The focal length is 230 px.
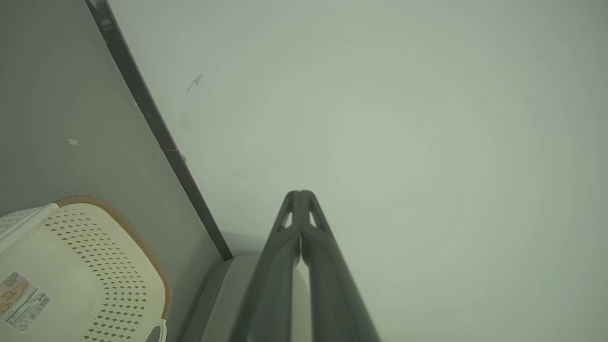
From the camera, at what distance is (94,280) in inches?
16.10

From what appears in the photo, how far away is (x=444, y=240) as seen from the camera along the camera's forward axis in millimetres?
623

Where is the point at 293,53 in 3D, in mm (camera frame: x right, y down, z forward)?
(-21, -228, 474)

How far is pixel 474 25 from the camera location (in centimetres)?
37.3

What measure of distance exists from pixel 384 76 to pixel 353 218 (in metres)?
0.36

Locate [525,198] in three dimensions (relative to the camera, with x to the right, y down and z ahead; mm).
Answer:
(516, 79, 524)

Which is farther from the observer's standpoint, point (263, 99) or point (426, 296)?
point (426, 296)

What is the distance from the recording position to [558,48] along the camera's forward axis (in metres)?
0.37

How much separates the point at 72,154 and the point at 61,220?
0.14 meters

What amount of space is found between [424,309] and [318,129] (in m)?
0.72

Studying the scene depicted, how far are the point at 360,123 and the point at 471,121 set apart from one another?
0.711 feet

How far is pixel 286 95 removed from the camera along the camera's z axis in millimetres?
522

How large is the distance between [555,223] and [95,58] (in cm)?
112.5

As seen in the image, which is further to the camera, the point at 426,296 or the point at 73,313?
the point at 426,296

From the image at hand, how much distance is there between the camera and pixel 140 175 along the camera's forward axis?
0.57 meters

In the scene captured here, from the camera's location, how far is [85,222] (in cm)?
34.6

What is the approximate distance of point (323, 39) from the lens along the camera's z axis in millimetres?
450

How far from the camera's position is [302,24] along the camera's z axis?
44.5cm

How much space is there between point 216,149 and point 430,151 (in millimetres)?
528

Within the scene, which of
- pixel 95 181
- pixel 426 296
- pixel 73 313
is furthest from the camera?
pixel 426 296

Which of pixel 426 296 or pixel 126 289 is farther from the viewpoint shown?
pixel 426 296

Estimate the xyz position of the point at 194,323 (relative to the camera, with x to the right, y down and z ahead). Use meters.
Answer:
(-0.279, 0.405, 0.580)

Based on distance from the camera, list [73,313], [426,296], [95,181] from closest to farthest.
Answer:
[73,313], [95,181], [426,296]
